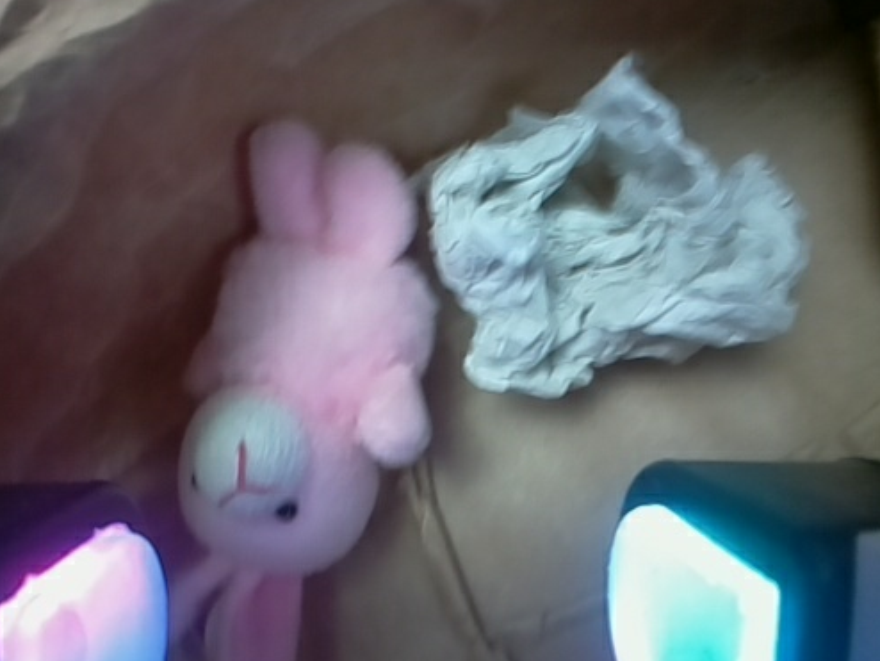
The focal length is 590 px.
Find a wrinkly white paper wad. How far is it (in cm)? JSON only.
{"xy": [613, 257], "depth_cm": 10.0}
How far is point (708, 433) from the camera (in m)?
0.112
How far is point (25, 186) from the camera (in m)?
0.060
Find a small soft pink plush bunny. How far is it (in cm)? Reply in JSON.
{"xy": [303, 417], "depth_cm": 9.5}
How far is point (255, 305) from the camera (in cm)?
10.5
